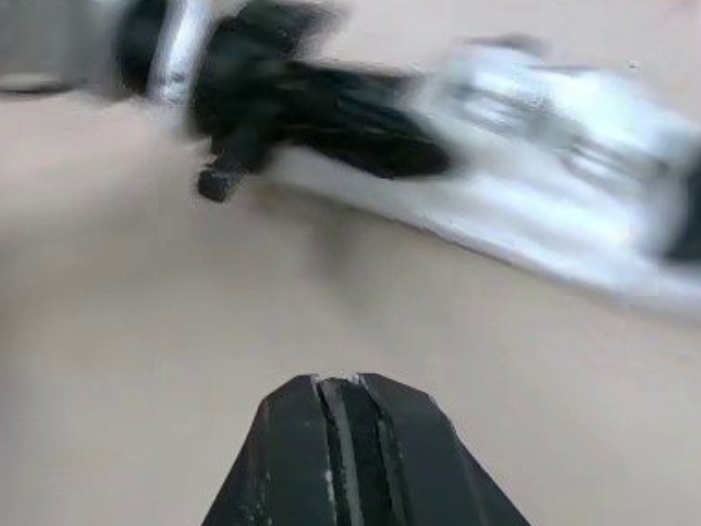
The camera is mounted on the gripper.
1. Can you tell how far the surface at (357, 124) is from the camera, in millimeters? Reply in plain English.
Depth: 261 millimeters.
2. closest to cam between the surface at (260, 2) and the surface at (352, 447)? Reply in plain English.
The surface at (352, 447) is the nearer one.
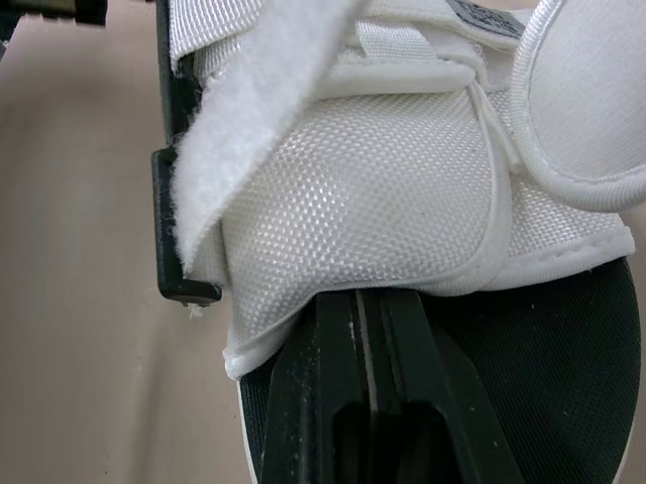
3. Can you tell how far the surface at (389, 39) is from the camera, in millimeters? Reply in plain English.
Depth: 88 millimeters.
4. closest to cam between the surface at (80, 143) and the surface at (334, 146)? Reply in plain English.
The surface at (334, 146) is the nearer one.
